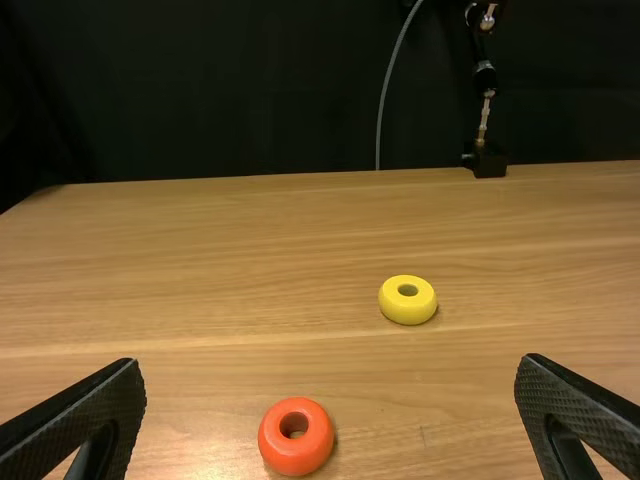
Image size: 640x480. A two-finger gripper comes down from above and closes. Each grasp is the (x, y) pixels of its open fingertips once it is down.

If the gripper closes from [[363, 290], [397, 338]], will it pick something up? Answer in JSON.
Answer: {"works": false, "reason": "slips"}

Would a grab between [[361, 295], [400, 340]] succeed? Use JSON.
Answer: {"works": false, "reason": "slips"}

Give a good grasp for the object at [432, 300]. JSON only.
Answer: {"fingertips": [[365, 300], [448, 312]]}

